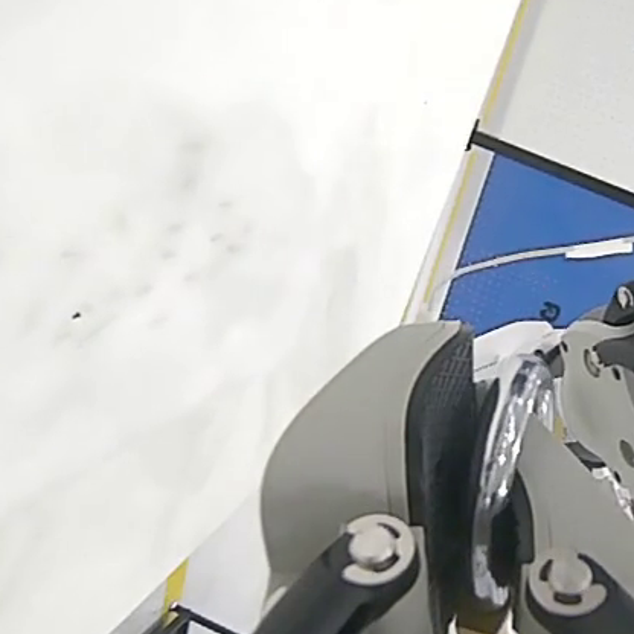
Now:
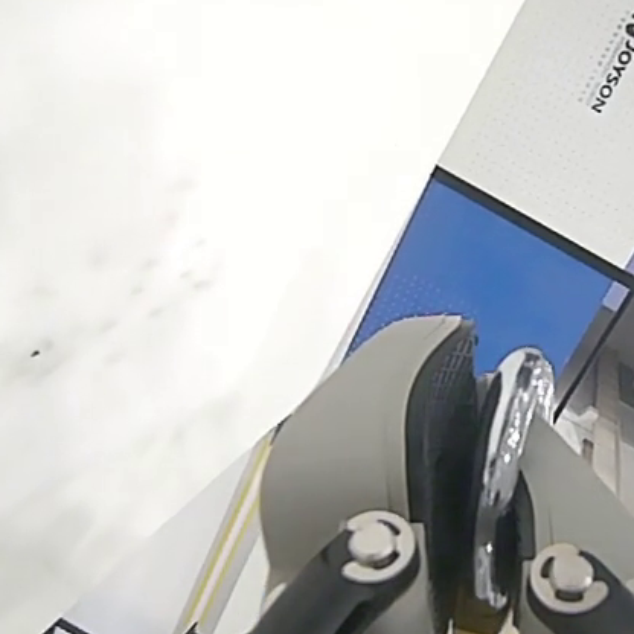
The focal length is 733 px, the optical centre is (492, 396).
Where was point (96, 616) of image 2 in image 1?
[226, 610]
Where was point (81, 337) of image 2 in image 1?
[119, 302]
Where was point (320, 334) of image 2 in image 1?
[379, 304]
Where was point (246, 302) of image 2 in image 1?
[287, 269]
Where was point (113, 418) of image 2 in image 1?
[170, 384]
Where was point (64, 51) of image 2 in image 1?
[44, 19]
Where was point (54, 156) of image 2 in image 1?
[55, 122]
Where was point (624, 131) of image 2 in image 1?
out of view
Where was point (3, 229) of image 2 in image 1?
[19, 195]
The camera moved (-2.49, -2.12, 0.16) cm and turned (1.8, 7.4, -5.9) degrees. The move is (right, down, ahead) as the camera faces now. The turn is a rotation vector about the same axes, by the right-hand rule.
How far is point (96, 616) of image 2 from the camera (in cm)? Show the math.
Same point in image 1: (226, 610)
Lens distortion: too large to triangulate
Estimated depth ≈ 274.2 cm
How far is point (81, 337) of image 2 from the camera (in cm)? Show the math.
Same point in image 1: (119, 302)
Lens distortion: too large to triangulate
Estimated depth ≈ 23.1 cm
